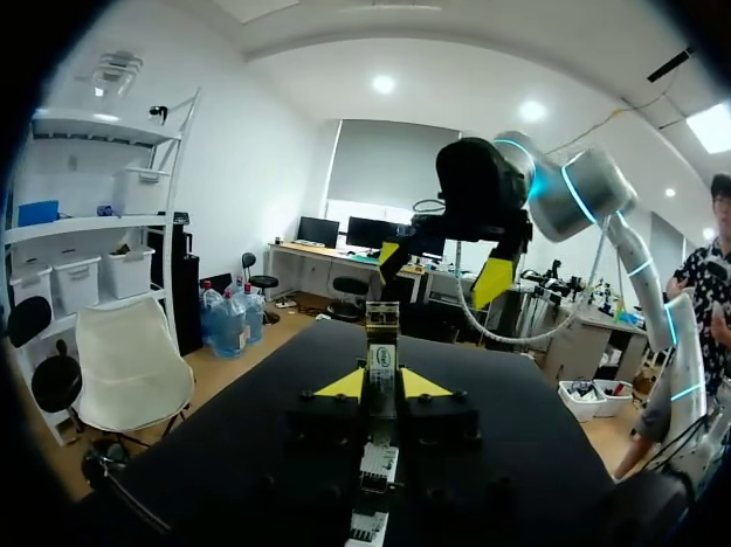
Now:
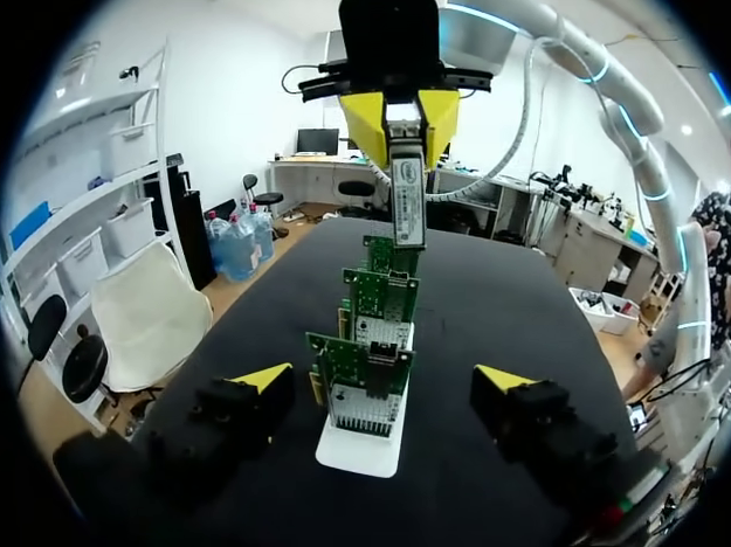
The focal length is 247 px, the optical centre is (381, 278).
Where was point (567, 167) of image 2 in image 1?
[557, 262]
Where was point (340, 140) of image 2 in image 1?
[340, 234]
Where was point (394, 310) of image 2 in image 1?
[382, 436]
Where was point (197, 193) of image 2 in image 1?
[196, 259]
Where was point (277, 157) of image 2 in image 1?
[278, 241]
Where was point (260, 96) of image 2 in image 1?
[270, 175]
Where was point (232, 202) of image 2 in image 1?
[228, 277]
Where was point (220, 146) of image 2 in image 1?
[226, 217]
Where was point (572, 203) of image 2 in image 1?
[562, 298]
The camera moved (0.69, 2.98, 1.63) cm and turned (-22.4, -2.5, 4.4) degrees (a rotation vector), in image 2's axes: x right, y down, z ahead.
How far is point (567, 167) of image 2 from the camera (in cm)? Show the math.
In image 1: (557, 262)
Lens distortion: too large to triangulate
Depth by eye ≈ 157.0 cm
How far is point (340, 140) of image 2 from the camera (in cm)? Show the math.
In image 1: (340, 234)
Lens distortion: too large to triangulate
Depth by eye ≈ 283.8 cm
